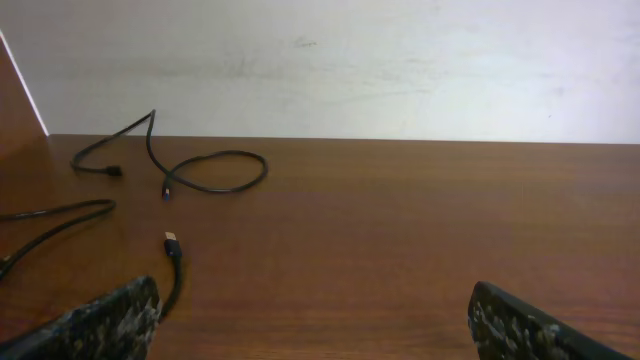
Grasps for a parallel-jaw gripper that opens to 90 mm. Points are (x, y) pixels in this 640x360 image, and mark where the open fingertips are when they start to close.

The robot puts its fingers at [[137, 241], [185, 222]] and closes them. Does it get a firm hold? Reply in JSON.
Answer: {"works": false, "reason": "misses"}

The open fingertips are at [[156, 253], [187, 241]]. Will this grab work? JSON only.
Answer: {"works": true}

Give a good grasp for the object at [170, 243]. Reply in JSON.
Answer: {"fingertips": [[155, 252], [188, 241]]}

